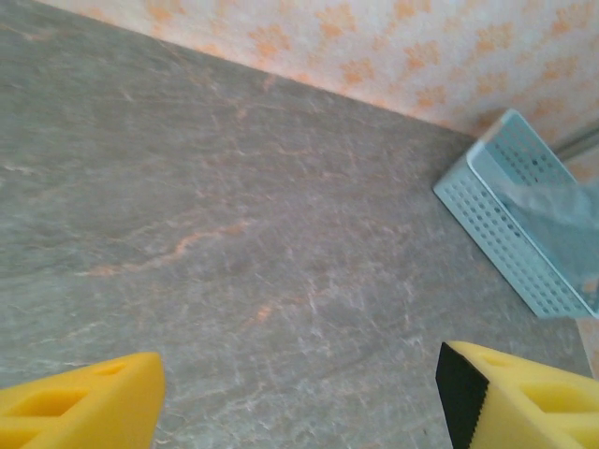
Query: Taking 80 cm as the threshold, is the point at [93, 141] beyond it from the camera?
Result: Nope
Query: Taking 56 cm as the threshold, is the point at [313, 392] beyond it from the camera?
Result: Nope
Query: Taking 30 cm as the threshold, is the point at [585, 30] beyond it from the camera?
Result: Yep
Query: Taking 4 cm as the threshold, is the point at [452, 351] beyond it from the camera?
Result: Yep
